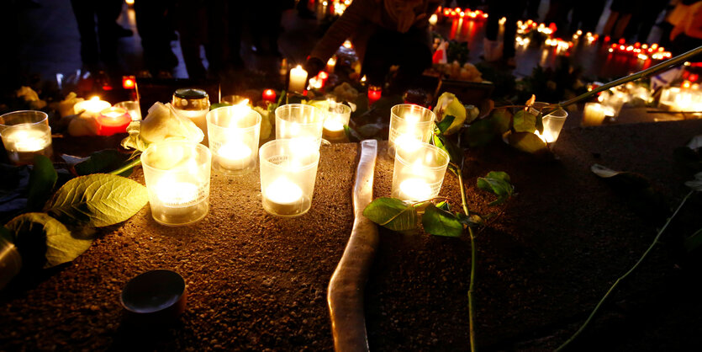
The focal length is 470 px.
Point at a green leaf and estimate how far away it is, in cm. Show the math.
Position in the image: (97, 200)
Edge pixels: (46, 205), (147, 194)
Apparent size = sqrt((147 - 46)^2 + (205 - 194)^2) = 102 px
Physical size ≈ 7.0 cm
Distance = focal length * physical size / apparent size = 470 * 7.0 / 102 = 32.3 cm
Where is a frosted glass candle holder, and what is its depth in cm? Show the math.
Position in the image: (177, 181)
Edge pixels: (173, 141), (181, 225)
Apparent size = sqrt((181 - 173)^2 + (225 - 141)^2) = 84 px
Physical size ≈ 6.5 cm
Distance = focal length * physical size / apparent size = 470 * 6.5 / 84 = 36.4 cm
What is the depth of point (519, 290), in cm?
35.2
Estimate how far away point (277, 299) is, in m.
0.315
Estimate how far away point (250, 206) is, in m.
0.403
